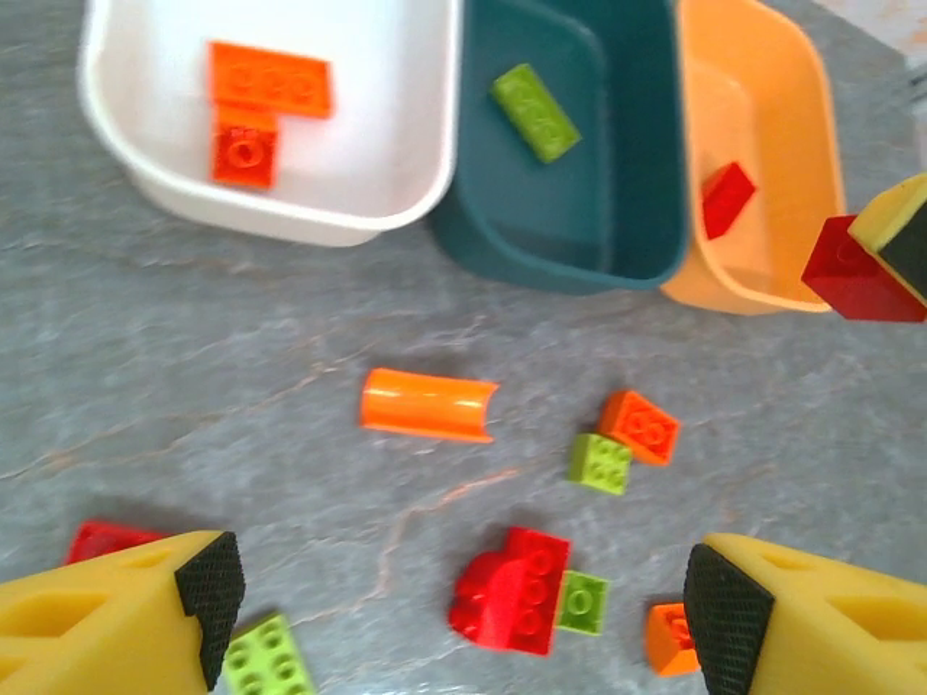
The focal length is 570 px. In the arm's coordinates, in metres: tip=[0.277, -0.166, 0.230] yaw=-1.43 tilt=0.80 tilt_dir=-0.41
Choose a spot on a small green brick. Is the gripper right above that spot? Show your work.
Small green brick: at (584, 601)
Going straight down, the gripper lands at: (259, 499)
Offset right in the picture ≈ 0.182 m
Offset up in the picture ≈ -0.062 m
Picture right, in the arm's axes = (cos(yaw), sin(yaw)) = (cos(-1.43), sin(-1.43)) = (0.140, -0.990)
Picture up, in the arm's axes = (-sin(yaw), cos(yaw)) = (0.990, 0.140)
Move = offset right · picture right + offset up · picture up = 0.182 · (0.140, -0.990) + (-0.062) · (0.990, 0.140) = (-0.036, -0.189) m
New position = tip + move = (0.277, -0.166) + (-0.036, -0.189) = (0.241, -0.355) m
Length of the move = √((-0.036)² + (-0.189)²) = 0.192 m
Lined up (within 0.02 m)? 0.192 ≥ 0.02, so no
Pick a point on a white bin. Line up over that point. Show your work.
White bin: at (290, 217)
Going straight down, the gripper lands at: (259, 499)
Offset right in the picture ≈ -0.004 m
Offset up in the picture ≈ 0.125 m
Picture right, in the arm's axes = (cos(yaw), sin(yaw)) = (cos(-1.43), sin(-1.43)) = (0.140, -0.990)
Picture up, in the arm's axes = (-sin(yaw), cos(yaw)) = (0.990, 0.140)
Move = offset right · picture right + offset up · picture up = -0.004 · (0.140, -0.990) + 0.125 · (0.990, 0.140) = (0.123, 0.021) m
New position = tip + move = (0.277, -0.166) + (0.123, 0.021) = (0.400, -0.145) m
Length of the move = √(0.123² + 0.021²) = 0.125 m
Lined up before the move (within 0.02 m)? 0.125 ≥ 0.02, so no
